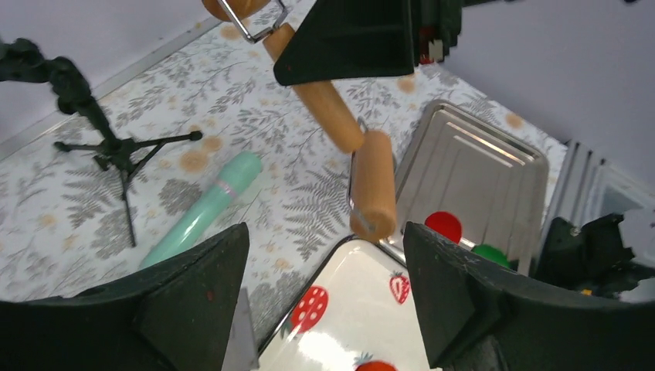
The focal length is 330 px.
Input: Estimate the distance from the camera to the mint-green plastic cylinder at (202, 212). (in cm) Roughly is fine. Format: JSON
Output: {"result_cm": 43}
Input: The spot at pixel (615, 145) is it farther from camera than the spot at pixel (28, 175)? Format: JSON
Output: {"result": true}
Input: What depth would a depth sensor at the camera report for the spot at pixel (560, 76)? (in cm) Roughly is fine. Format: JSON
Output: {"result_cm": 62}
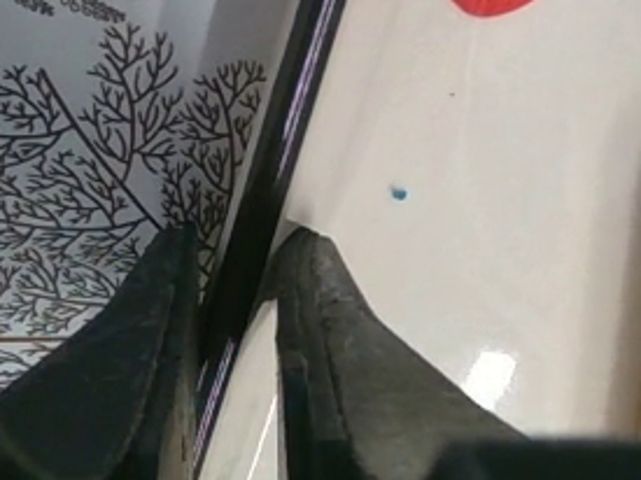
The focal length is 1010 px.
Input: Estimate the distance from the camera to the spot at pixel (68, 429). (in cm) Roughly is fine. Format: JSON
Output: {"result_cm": 7}
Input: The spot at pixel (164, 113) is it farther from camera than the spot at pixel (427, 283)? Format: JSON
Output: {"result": false}
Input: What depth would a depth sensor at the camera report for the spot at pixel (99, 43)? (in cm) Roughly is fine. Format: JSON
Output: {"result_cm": 13}
